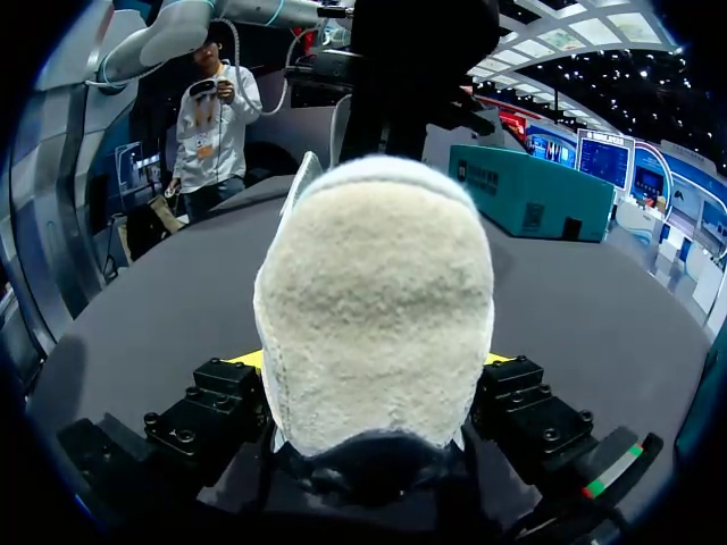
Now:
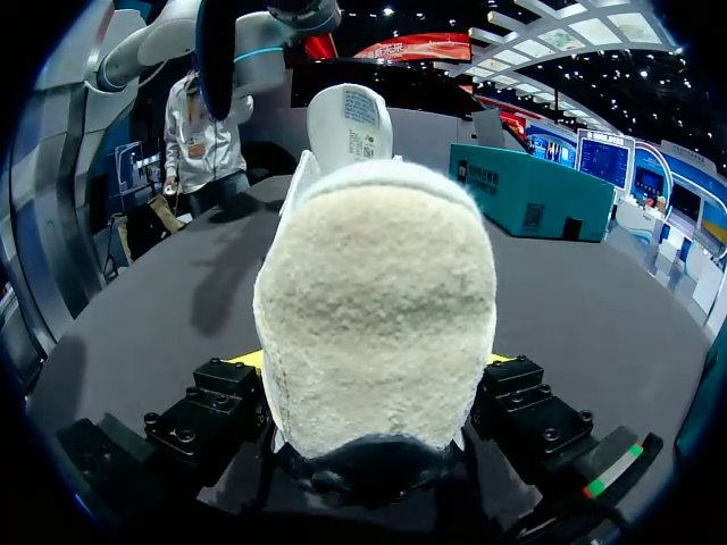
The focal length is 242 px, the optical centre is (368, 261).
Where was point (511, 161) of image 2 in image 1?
[511, 161]
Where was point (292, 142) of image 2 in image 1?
[292, 142]
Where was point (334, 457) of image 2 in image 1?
[334, 454]
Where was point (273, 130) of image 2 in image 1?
[273, 130]
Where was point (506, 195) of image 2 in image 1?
[505, 196]
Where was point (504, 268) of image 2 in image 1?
[504, 269]
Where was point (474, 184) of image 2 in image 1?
[473, 184]
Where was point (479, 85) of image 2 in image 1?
[479, 85]
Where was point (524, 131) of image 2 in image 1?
[524, 131]
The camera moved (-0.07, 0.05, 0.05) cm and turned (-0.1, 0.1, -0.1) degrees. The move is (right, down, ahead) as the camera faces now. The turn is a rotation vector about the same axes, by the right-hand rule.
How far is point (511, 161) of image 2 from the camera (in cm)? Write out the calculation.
Match in image 1: (511, 161)
Lens distortion: too large to triangulate
Depth ≈ 33.0 cm
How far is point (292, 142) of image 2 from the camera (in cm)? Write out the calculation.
Match in image 1: (292, 142)
Lens distortion: too large to triangulate
Depth ≈ 224.7 cm
